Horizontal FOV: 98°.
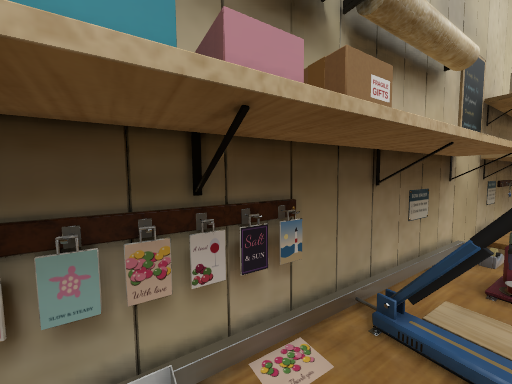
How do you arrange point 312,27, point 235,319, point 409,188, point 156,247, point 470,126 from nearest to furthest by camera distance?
point 156,247
point 235,319
point 312,27
point 409,188
point 470,126

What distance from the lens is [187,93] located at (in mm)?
253

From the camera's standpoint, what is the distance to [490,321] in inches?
23.12

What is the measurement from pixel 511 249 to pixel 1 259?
121.3 centimetres

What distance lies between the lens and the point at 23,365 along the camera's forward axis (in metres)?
0.363

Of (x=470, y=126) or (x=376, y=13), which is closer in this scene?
(x=376, y=13)

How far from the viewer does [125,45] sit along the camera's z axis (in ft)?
0.604

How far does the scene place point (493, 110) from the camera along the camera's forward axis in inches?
61.44

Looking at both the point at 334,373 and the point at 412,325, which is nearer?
the point at 334,373

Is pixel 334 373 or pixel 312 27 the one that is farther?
pixel 312 27

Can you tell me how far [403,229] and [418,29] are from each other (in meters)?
0.753

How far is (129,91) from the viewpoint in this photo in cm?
24.5

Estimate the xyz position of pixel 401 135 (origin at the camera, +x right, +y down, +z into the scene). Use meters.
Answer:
(0.352, -0.137, 0.543)

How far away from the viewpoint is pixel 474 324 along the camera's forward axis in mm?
576

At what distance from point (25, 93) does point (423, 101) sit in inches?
51.70

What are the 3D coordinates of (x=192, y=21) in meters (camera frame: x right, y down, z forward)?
(-0.133, -0.357, 0.471)

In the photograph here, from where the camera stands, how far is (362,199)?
82.0 cm

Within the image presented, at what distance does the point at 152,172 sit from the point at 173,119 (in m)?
0.133

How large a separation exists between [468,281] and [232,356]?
98.5 cm

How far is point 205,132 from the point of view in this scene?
0.480 meters

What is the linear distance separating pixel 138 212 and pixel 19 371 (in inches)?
11.89

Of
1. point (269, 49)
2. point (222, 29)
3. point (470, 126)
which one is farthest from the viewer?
point (470, 126)

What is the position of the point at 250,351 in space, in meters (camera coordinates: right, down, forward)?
(-0.013, 0.380, 0.535)
